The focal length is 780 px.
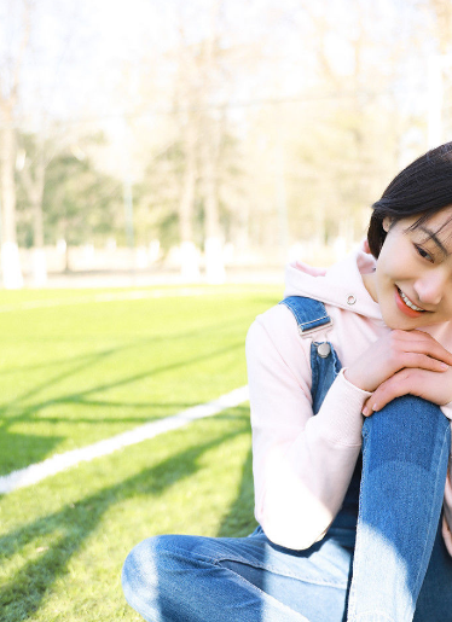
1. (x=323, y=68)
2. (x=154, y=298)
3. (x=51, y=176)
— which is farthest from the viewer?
(x=51, y=176)

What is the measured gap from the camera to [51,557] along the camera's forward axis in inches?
95.7

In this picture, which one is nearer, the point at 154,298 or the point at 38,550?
the point at 38,550

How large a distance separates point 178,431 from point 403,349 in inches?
111

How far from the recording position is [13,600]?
2.13m

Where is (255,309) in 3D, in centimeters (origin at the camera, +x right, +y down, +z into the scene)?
(45, -2, 1185)

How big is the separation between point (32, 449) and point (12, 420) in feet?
2.26

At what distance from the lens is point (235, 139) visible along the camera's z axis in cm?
3474

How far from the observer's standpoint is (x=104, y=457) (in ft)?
11.9

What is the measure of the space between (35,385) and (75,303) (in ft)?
29.5

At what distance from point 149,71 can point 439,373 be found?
2602 cm

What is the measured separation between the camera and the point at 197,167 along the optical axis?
29932 mm

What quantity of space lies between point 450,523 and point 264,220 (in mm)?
52801

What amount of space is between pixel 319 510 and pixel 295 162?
36518mm

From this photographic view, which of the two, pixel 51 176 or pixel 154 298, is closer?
pixel 154 298

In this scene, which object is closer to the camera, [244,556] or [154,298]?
[244,556]

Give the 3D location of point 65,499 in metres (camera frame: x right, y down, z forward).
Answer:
(-0.61, 0.72, 3.01)

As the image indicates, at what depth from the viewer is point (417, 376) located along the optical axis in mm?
1415

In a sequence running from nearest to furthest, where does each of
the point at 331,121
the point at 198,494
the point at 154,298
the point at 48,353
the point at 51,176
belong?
the point at 198,494, the point at 48,353, the point at 154,298, the point at 331,121, the point at 51,176

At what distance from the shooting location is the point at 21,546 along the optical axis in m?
2.51

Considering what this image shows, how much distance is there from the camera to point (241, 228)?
55.9 m

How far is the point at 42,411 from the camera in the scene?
15.4 ft

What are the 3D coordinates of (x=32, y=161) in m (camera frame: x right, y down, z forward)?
(-8.55, -6.61, 34.69)
